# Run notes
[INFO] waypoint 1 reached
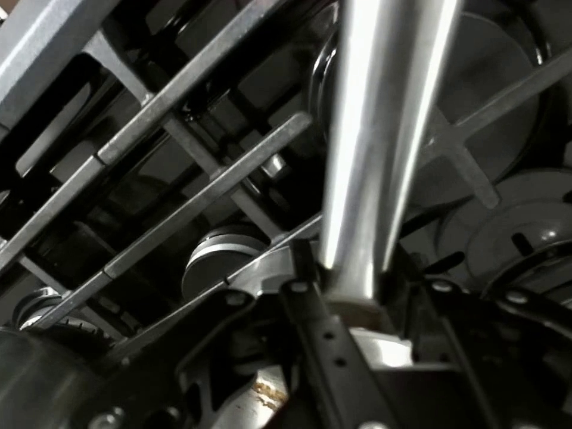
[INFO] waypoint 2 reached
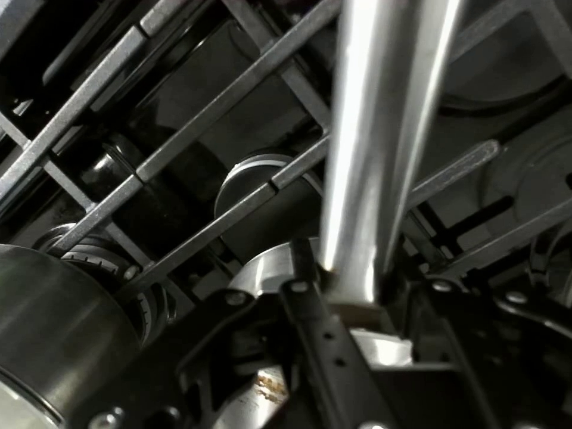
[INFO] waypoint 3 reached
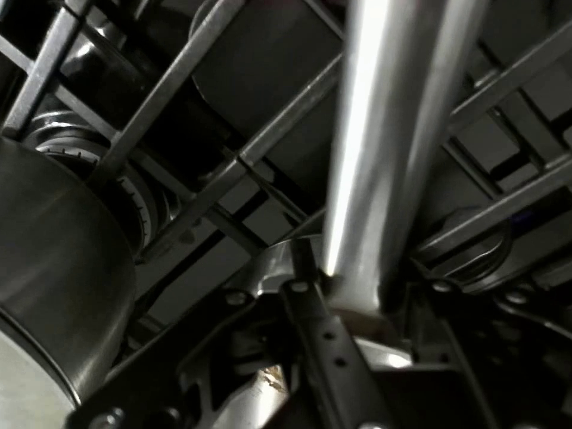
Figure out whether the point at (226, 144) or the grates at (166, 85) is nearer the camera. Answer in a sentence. Depth-wise, of the grates at (166, 85) and the point at (226, 144), the nearer is the grates at (166, 85).
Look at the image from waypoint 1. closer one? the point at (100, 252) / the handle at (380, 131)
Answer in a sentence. Looking at the point at (100, 252) and the handle at (380, 131), the camera sits closer to the handle at (380, 131).
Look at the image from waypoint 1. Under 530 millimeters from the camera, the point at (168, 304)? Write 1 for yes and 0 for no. 1
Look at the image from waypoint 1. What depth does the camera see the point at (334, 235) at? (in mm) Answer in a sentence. Relative to the camera, the point at (334, 235) sits at a depth of 143 millimeters.
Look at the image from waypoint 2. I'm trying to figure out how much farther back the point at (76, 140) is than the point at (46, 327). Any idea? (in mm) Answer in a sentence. The distance from the camera to the point at (76, 140) exceeds that to the point at (46, 327) by 64 millimeters.
